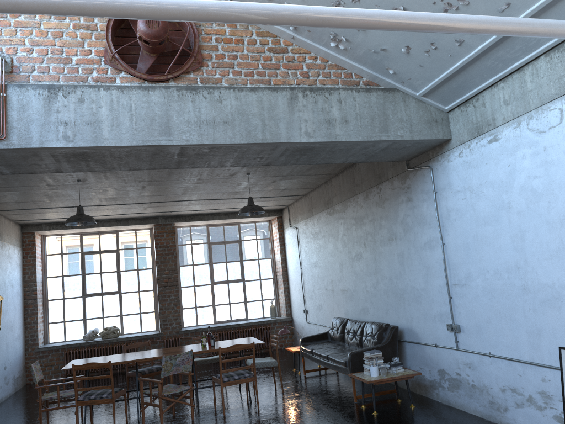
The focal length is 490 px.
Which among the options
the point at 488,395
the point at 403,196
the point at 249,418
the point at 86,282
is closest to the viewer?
the point at 488,395

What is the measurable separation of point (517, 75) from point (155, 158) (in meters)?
4.04

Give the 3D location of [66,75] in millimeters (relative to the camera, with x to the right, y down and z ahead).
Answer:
(-2289, -1441, 5185)

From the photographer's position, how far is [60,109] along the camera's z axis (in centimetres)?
501

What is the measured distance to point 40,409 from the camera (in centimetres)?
729

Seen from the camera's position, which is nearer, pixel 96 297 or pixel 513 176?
pixel 513 176

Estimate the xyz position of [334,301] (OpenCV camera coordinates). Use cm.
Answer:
(111, 191, 1050)

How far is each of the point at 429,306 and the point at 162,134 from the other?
4.32 m

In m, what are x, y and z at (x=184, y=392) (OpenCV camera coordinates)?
(-1.82, 3.35, 9.11)

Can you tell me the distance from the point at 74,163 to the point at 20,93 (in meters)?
0.95

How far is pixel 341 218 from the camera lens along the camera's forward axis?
32.3 ft

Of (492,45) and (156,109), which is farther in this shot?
(156,109)

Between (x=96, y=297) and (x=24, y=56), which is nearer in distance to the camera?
(x=24, y=56)

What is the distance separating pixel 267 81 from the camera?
576 cm

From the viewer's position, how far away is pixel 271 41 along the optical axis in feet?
19.2

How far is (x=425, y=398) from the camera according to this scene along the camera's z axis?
7040mm

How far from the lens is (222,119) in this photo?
5.44 metres

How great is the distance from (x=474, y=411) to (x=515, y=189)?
9.34ft

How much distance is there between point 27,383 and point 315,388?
7.69m

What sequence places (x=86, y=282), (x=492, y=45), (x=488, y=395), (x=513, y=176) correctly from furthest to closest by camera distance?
1. (x=86, y=282)
2. (x=488, y=395)
3. (x=513, y=176)
4. (x=492, y=45)

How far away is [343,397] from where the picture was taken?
7.57m

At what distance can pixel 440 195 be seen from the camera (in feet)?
21.3

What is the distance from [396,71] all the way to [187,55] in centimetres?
250
